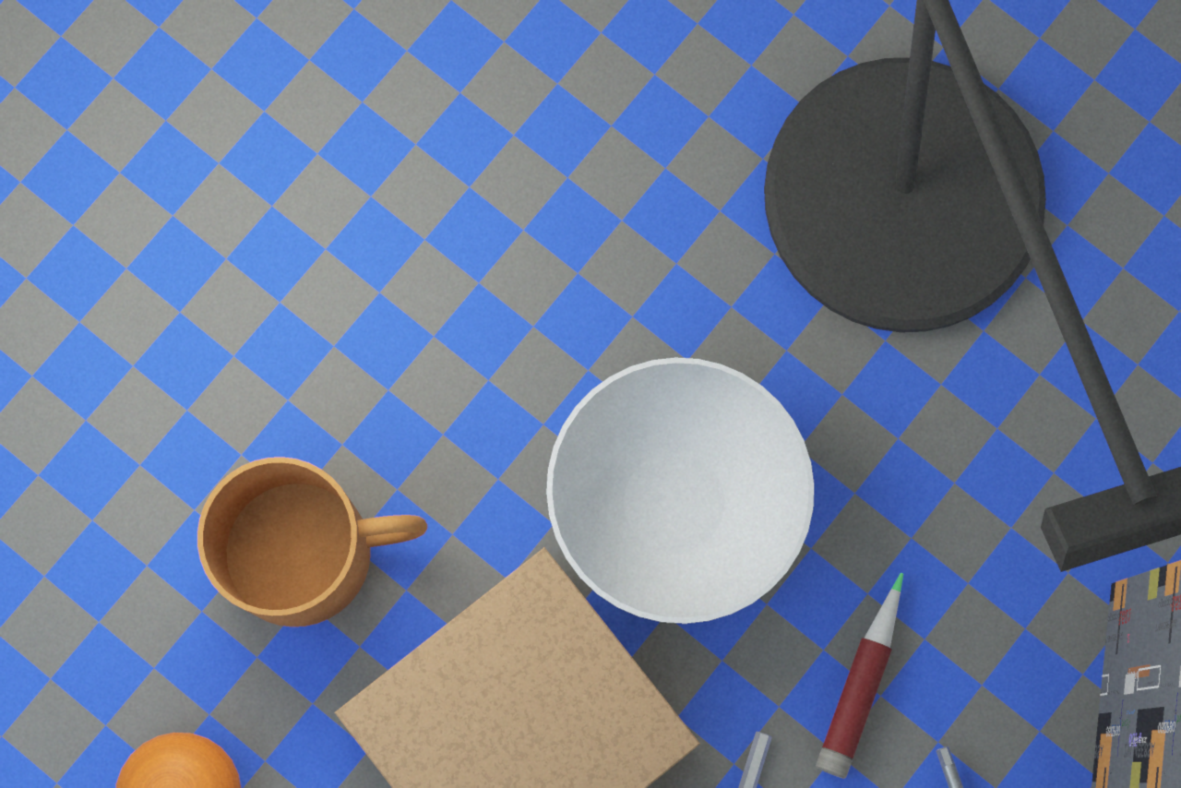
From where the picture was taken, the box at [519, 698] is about 1.17 m away.
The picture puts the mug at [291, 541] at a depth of 1.24 m.
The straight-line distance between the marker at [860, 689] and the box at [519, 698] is 0.20 m.
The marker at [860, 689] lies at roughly 1.22 m from the camera.
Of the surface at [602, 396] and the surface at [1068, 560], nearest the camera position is the surface at [1068, 560].
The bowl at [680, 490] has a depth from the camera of 1.25 m.
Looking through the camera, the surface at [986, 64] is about 1.31 m away.
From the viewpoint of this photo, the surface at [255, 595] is 1.24 m away.
